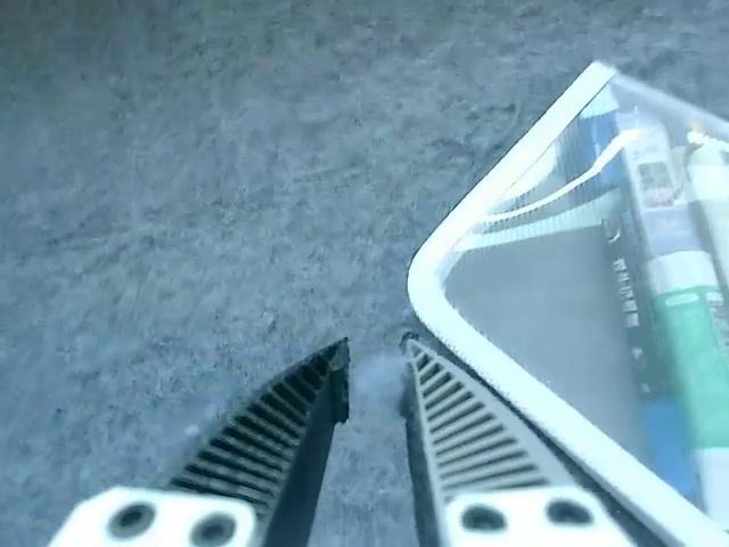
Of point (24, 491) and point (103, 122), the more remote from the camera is point (103, 122).
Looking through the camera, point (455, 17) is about 25.0 centimetres away.
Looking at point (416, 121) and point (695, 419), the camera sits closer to point (695, 419).
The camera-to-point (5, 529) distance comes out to 19.7 centimetres.
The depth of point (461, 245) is 20.4 centimetres.
